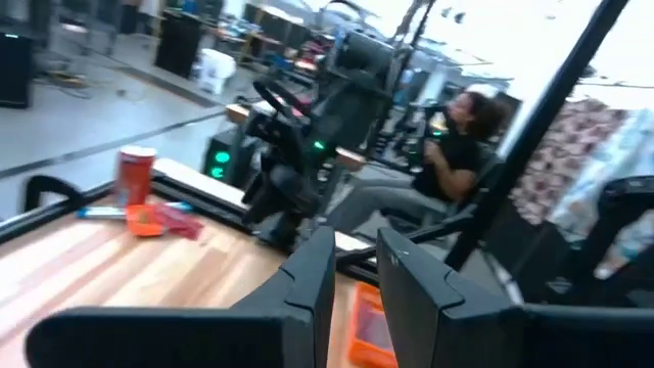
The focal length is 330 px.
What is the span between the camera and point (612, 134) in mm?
2613

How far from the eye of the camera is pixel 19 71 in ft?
8.58

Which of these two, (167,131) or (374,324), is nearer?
(374,324)

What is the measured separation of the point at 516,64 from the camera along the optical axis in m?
4.45

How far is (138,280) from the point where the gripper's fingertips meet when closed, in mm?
536

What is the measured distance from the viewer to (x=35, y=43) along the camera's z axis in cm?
262.2

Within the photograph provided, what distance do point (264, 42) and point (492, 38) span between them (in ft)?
11.28

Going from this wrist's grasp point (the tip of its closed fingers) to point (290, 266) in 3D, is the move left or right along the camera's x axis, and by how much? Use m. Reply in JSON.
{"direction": "left", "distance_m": 0.019}

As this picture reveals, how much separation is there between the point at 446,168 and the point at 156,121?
3072 millimetres

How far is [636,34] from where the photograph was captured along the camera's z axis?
3061 millimetres

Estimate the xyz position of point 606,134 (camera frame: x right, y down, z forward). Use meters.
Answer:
(2.326, -0.438, 2.744)

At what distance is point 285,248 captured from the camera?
2.428 ft

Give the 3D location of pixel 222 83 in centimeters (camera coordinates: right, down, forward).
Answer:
(-171.6, -166.0, 530.1)

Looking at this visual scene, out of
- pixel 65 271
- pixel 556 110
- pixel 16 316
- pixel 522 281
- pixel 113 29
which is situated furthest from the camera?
pixel 113 29

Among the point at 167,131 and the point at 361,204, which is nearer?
the point at 361,204

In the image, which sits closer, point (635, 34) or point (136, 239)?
point (136, 239)

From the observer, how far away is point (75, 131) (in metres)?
2.72

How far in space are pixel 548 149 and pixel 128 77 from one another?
5.15 meters

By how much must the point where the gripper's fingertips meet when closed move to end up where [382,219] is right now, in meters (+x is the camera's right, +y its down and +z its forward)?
(0.336, 0.191, 2.036)

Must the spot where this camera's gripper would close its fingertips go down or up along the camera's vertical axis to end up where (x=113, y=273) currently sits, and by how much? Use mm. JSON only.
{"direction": "down", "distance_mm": 118}

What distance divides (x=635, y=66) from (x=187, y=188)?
162.49 inches

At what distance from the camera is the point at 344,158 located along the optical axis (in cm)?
175.5

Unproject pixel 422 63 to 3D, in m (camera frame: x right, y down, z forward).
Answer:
(1.325, -1.742, 4.680)

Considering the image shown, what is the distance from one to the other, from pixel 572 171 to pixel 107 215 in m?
3.44

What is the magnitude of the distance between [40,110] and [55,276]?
3.20 meters

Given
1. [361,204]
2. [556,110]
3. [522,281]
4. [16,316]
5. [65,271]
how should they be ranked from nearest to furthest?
[16,316] → [65,271] → [556,110] → [361,204] → [522,281]

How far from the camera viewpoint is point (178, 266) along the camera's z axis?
0.58 m
